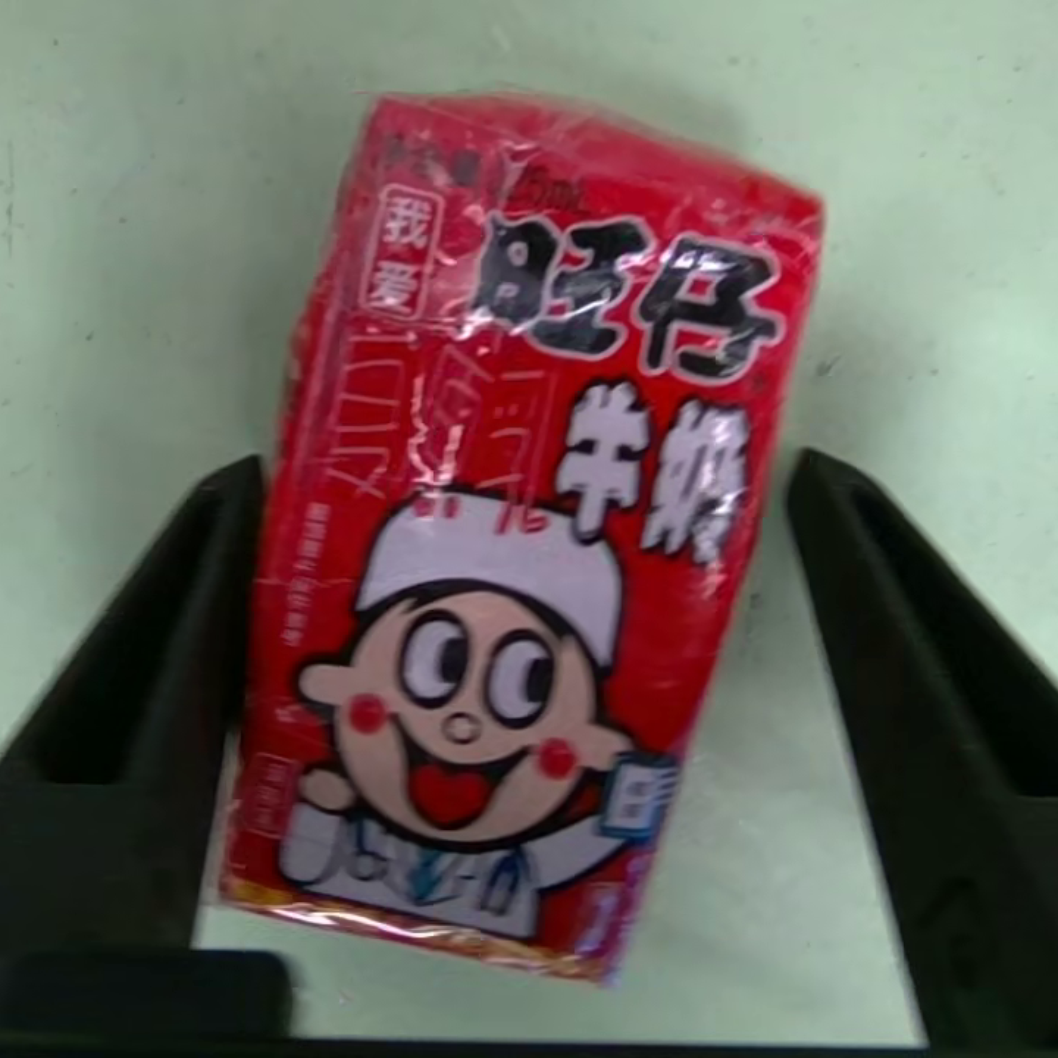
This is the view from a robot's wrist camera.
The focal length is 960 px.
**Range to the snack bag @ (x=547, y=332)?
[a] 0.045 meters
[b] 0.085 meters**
[b]

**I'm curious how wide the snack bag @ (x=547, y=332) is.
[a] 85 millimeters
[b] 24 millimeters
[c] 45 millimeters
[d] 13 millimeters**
[c]

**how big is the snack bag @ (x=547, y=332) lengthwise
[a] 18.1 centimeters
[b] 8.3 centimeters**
[b]

